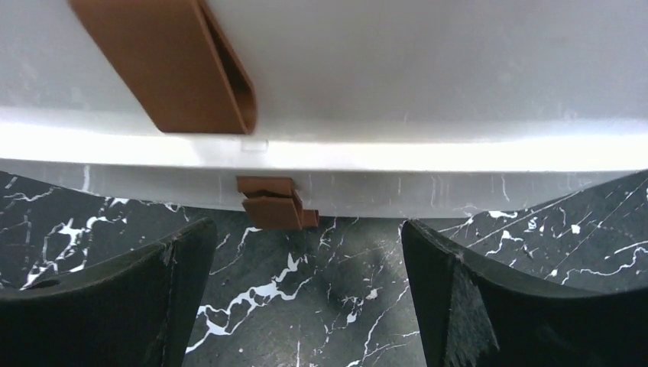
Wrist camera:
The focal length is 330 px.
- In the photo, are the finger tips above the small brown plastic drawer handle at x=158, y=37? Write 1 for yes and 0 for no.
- 0
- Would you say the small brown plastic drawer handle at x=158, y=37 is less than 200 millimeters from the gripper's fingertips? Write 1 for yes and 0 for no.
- 1
